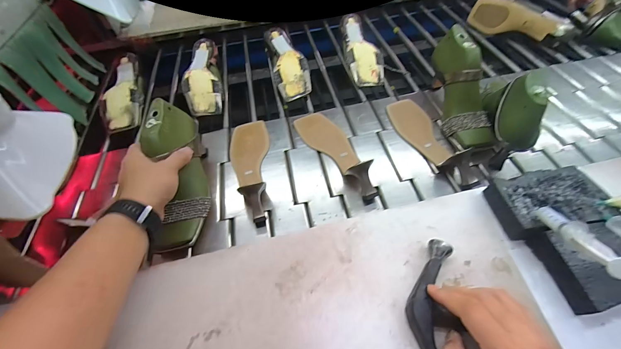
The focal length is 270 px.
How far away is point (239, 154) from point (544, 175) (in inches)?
18.99

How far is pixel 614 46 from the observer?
654 mm

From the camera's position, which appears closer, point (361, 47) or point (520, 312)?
point (520, 312)

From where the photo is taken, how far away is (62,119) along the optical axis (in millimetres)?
390

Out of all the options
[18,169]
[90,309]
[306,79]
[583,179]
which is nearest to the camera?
[90,309]

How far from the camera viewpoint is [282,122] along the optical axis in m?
0.579

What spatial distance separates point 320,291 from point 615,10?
3.150ft

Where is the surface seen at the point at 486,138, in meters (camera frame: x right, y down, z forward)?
(0.318, -0.065, 0.486)

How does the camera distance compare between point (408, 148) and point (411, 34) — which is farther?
point (411, 34)

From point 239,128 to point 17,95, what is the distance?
1.123 feet

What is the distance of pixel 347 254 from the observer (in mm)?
351

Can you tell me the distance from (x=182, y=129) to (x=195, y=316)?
0.290m

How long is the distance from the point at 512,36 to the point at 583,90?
0.244 m

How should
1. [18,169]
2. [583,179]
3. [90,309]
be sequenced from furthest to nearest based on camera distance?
1. [583,179]
2. [18,169]
3. [90,309]

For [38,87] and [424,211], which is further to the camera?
[38,87]

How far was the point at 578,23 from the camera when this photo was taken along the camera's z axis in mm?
683

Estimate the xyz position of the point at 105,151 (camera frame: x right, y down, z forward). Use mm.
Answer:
(-435, -48, 570)

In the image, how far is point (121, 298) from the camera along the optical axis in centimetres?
28.0

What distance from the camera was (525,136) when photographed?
1.336ft

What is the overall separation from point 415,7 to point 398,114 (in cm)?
55.9

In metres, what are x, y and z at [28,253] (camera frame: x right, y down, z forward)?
(-0.473, 0.132, 0.451)

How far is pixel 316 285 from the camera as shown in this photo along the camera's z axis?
33.1 cm

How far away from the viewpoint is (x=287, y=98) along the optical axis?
2.014ft
